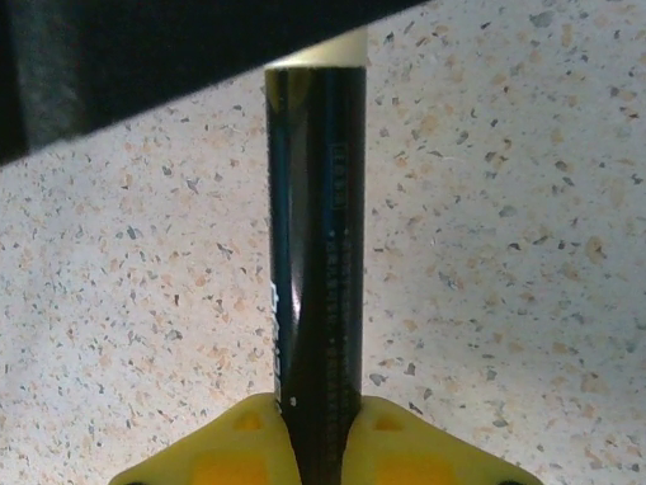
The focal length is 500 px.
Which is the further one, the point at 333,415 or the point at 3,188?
the point at 3,188

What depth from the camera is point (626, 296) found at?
0.348ft

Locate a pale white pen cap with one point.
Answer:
[319,51]

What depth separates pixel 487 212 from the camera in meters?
0.118

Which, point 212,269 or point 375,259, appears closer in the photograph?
point 375,259

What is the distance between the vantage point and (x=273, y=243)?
0.077m

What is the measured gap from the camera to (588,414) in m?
0.110

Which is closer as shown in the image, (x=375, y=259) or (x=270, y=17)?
(x=270, y=17)

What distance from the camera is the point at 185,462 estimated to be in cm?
6.7

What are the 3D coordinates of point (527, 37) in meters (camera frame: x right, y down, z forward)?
(0.046, -0.046, 0.112)

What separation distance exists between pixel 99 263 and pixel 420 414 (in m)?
0.124

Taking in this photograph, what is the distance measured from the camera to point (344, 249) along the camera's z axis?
75 mm

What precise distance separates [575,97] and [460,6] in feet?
0.114

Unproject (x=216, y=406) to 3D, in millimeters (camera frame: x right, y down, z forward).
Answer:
(-34, 53, 158)

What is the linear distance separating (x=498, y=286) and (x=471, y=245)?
0.011m

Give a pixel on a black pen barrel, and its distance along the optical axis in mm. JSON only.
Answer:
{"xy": [316, 253], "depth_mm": 74}

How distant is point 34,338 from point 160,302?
0.240 ft

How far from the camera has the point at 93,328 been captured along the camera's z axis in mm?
183

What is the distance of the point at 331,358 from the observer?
0.256 feet
